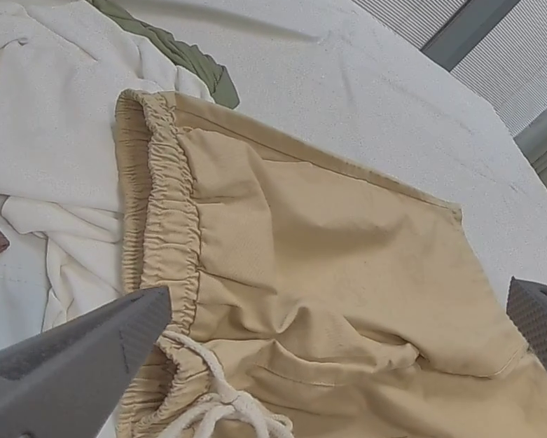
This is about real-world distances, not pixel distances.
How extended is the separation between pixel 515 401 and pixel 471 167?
497 millimetres

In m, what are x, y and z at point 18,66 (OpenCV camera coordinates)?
(-0.166, -0.083, 0.194)

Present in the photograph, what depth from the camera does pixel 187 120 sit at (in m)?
0.244

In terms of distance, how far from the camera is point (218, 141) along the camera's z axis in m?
0.231

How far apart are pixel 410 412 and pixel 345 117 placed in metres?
0.369

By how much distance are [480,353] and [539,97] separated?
1.775 m

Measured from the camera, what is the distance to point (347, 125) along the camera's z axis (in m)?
0.477

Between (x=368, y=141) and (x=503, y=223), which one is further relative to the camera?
(x=503, y=223)

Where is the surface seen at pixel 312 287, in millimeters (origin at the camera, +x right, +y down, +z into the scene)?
(30, 55, 297)

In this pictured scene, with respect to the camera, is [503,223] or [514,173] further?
[514,173]

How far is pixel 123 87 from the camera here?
0.754 ft

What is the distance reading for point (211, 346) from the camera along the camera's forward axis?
181 mm

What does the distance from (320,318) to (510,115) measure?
1845 millimetres

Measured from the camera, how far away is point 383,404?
0.250 metres

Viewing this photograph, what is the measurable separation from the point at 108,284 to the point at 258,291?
0.076 m

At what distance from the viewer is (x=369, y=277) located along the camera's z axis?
0.342 metres

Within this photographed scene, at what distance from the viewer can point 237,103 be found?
1.125ft

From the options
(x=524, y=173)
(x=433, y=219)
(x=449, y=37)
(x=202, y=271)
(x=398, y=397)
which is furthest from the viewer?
(x=449, y=37)

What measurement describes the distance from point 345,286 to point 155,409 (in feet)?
0.644

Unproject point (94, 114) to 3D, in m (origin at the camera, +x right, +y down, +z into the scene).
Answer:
(-0.111, -0.057, 0.207)

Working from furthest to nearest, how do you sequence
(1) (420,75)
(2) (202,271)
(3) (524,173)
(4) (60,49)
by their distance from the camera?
(3) (524,173), (1) (420,75), (4) (60,49), (2) (202,271)

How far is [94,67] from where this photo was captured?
8.84 inches

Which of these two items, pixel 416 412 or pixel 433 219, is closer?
pixel 416 412
